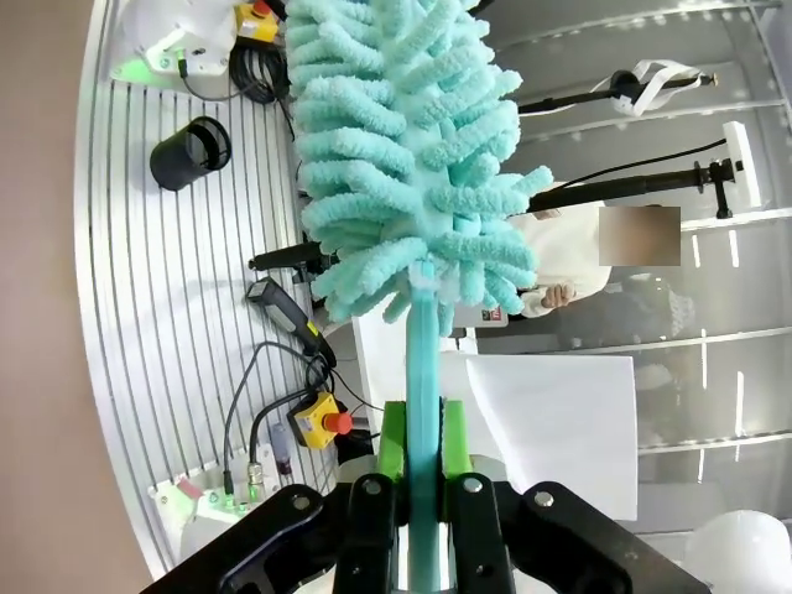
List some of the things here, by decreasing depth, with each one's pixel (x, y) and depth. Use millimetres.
black barcode scanner: [265, 292], 721 mm
black cylindrical cup: [202, 147], 580 mm

